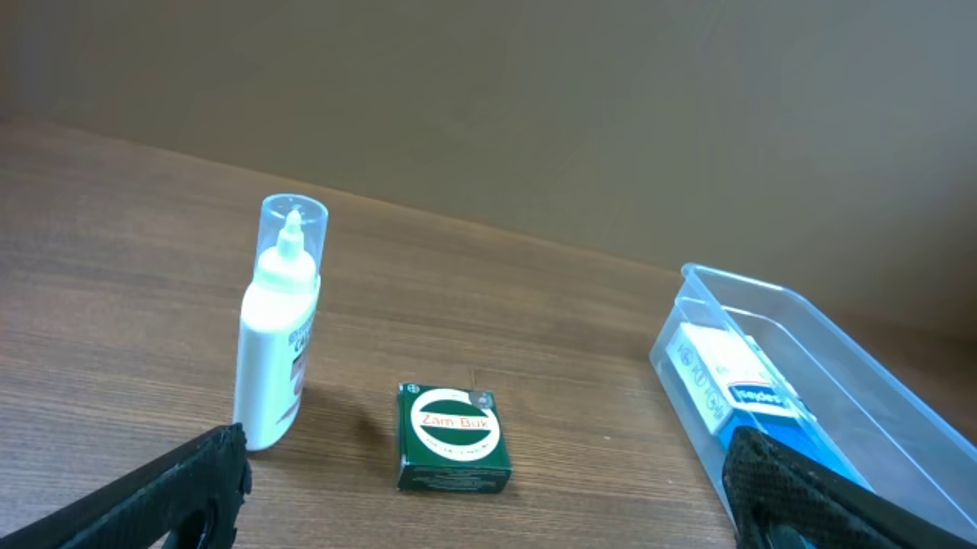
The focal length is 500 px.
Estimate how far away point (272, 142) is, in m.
0.569
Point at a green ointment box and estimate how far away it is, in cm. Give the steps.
Position in the image: (449, 426)
Edges: (397, 437), (503, 437)
Size in pixels = 503 − 397 = 106 px
Real size ≈ 6.3 cm
Depth = focal length × real size ÷ size in pixels = 500 × 6.3 ÷ 106 = 29.7 cm
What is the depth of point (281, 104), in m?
0.548
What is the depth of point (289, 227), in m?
0.217
